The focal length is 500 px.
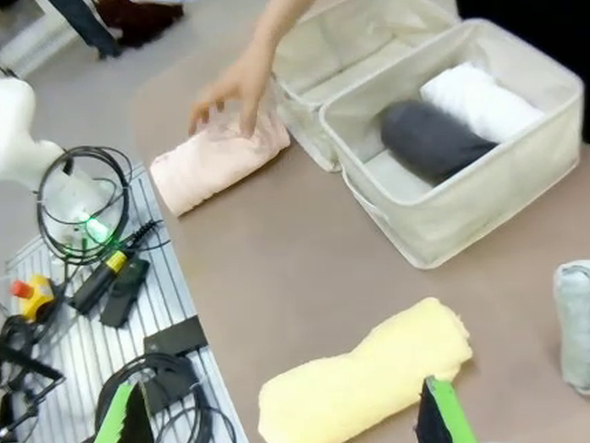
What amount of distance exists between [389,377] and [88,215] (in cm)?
79.0

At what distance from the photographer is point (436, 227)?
21.44 inches

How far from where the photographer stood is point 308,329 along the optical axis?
2.034 feet

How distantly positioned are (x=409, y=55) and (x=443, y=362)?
407mm

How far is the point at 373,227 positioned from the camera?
0.67 metres

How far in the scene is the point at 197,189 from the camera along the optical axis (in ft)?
2.56

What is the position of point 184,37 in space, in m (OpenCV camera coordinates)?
(-0.725, -1.225, 3.118)

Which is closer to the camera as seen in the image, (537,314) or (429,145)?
(537,314)

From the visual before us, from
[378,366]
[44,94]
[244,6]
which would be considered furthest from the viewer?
[44,94]

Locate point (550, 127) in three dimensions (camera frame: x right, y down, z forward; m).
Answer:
(0.292, -0.110, 0.513)

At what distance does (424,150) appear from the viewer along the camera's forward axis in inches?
24.68

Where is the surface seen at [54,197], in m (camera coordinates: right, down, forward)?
(-0.517, -0.056, 0.989)

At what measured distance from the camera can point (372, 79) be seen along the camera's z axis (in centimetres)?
64.6

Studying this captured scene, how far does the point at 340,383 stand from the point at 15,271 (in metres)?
1.03

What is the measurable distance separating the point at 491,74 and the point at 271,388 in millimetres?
527

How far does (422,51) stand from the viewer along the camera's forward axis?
651 mm

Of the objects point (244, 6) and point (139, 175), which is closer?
point (139, 175)

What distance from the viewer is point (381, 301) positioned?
605 mm

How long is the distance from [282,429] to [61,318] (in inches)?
28.37

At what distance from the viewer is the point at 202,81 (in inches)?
41.10

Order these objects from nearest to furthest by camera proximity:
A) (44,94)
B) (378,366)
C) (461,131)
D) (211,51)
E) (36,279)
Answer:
1. (378,366)
2. (461,131)
3. (36,279)
4. (211,51)
5. (44,94)

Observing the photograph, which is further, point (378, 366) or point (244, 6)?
point (244, 6)

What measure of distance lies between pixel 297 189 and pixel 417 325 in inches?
12.88
